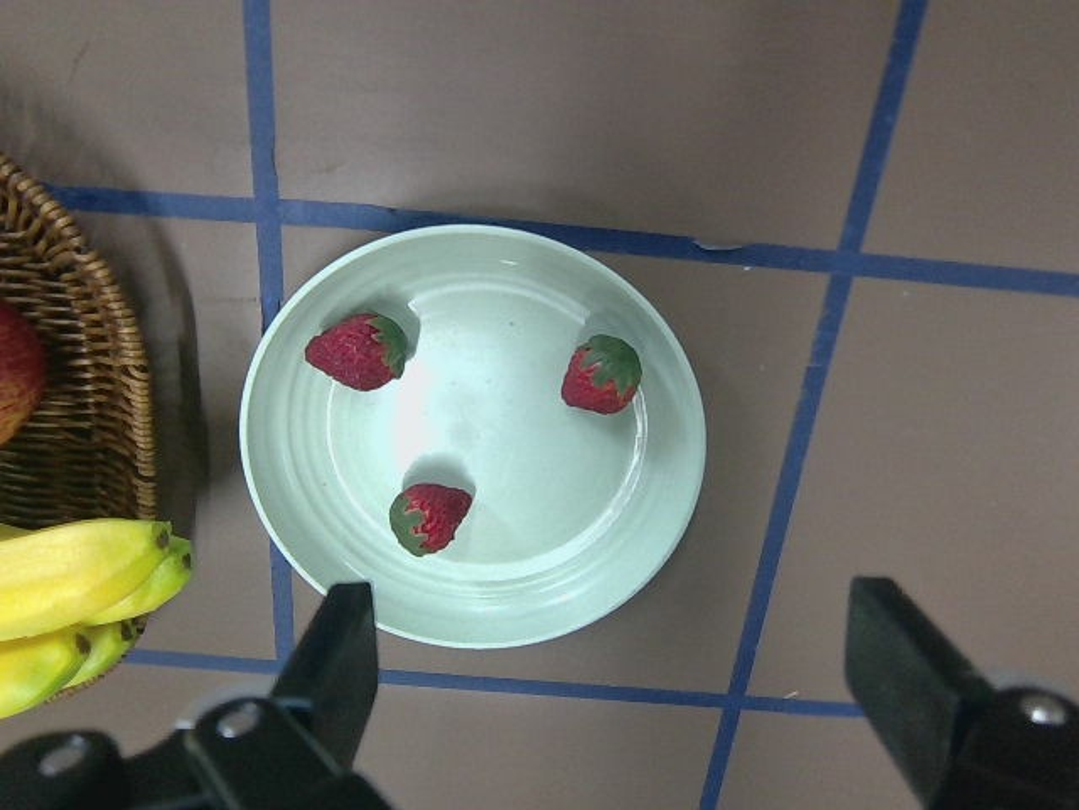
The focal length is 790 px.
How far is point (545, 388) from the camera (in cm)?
34.5
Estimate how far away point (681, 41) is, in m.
0.29
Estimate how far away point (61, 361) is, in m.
0.34
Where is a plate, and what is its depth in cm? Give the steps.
Position in the image: (585, 496)
Edges: (240, 437), (703, 437)
Size in the image = 703 - 240 = 463 px
Physical size ~ 19.5 cm
Distance = focal length * physical size / size in the image = 790 * 19.5 / 463 = 33.3 cm
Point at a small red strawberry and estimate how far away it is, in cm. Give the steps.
Position in the image: (601, 380)
Edges: (594, 411), (612, 338)
Size in the image = sqrt((612 - 594)**2 + (411 - 338)**2) = 75 px
Physical size ~ 3.1 cm
Distance = focal length * physical size / size in the image = 790 * 3.1 / 75 = 32.7 cm
